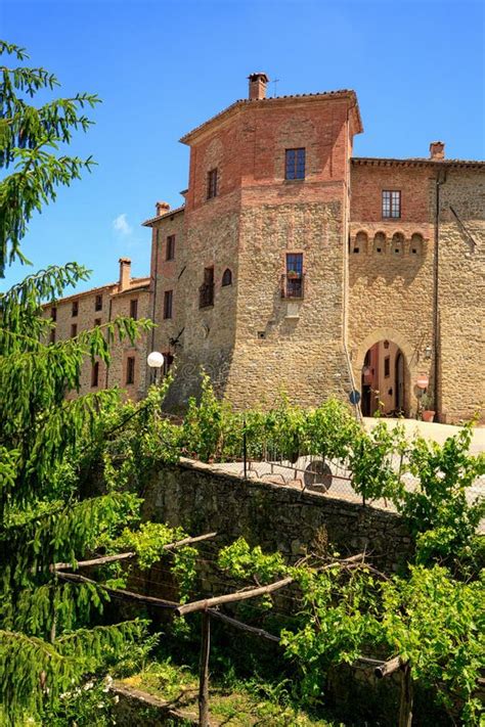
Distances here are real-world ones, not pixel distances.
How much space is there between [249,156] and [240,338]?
6927 millimetres

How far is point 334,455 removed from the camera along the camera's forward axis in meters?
11.1

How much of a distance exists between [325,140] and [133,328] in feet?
60.5

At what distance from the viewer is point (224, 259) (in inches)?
954

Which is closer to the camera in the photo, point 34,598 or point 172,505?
point 34,598

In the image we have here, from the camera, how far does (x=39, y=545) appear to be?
629cm

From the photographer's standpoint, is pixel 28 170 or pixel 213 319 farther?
pixel 213 319

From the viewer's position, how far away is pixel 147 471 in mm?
13359

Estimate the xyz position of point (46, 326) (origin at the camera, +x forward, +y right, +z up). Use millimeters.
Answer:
(7758, -2430, 457)

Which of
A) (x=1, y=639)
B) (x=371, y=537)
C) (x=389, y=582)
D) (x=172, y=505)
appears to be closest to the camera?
(x=1, y=639)

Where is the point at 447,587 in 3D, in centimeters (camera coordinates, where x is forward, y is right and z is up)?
(685, 225, -245)

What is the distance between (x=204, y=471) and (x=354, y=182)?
52.2 ft

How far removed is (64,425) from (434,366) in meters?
19.6

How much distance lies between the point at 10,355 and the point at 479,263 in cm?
2148

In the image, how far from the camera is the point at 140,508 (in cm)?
1338

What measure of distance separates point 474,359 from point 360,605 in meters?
16.7

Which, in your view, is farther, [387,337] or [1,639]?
[387,337]

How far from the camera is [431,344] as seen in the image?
23688mm

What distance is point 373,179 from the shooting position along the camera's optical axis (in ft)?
79.8

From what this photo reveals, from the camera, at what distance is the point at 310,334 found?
22.5 meters

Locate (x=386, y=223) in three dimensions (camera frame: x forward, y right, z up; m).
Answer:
(24.06, 5.53, 5.39)

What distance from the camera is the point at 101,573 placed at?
12359 mm

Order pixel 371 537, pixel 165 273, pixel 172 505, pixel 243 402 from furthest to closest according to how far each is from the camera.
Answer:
pixel 165 273 > pixel 243 402 > pixel 172 505 > pixel 371 537
